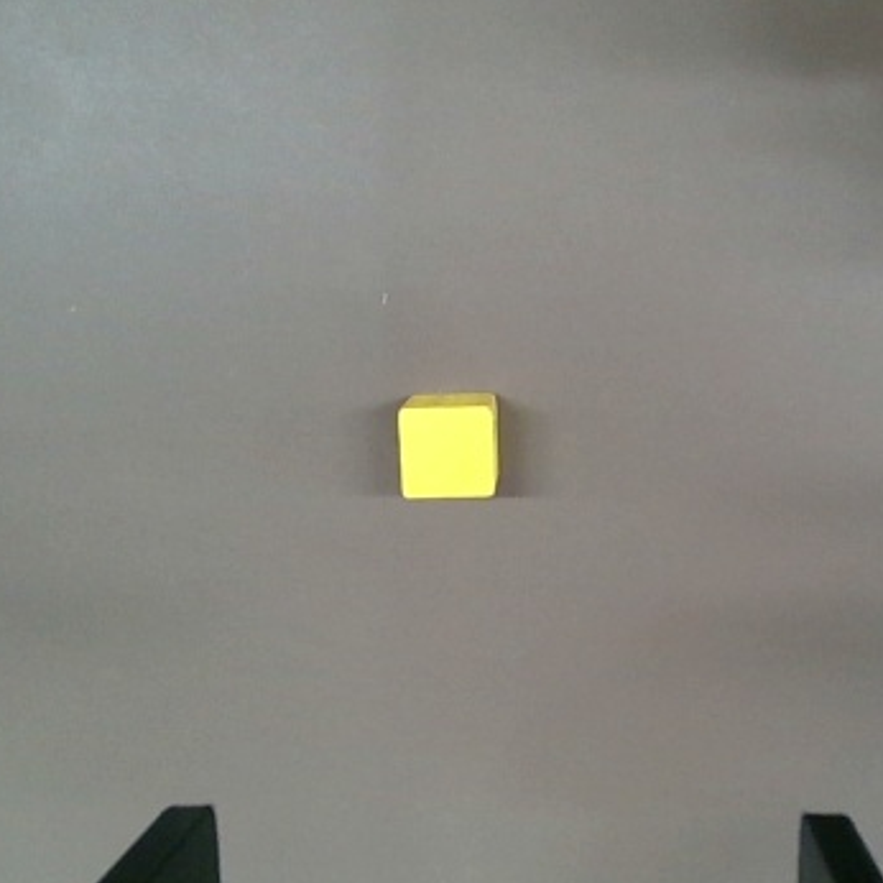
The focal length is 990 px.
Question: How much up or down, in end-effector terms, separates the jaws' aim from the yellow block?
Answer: Up 0.043 metres.

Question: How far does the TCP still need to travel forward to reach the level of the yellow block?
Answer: Approx. 0.365 metres.

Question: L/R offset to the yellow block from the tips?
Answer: Left 0.056 metres.

